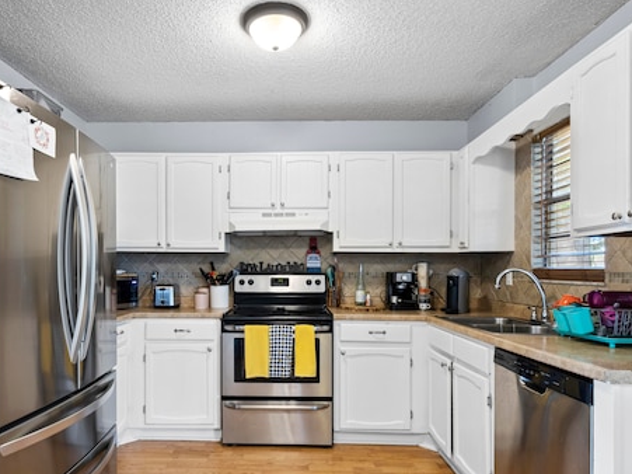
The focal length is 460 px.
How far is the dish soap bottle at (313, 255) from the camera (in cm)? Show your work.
Endpoints: (311, 236), (314, 273)
Real size ≈ 31.1 cm
Size in the image = √((314 − 311)² + (273 − 236)²) = 37 px
Depth = focal length × real size ÷ size in the image = 460 × 31.1 ÷ 37 = 386.6 cm
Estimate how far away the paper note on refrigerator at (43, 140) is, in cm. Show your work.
Endpoints: (31, 118), (55, 157)
Real size ≈ 15.7 cm
Size in the image = √((55 − 31)² + (157 − 118)²) = 46 px
Depth = focal length × real size ÷ size in the image = 460 × 15.7 ÷ 46 = 157.0 cm
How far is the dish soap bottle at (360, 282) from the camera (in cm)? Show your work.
Endpoints: (361, 263), (360, 305)
Real size ≈ 34.3 cm
Size in the image = √((361 − 360)² + (305 − 263)²) = 42 px
Depth = focal length × real size ÷ size in the image = 460 × 34.3 ÷ 42 = 375.7 cm
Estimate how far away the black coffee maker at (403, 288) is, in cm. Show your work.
Endpoints: (401, 271), (401, 309)
Real size ≈ 30.3 cm
Size in the image = 309 − 271 = 38 px
Depth = focal length × real size ÷ size in the image = 460 × 30.3 ÷ 38 = 366.8 cm
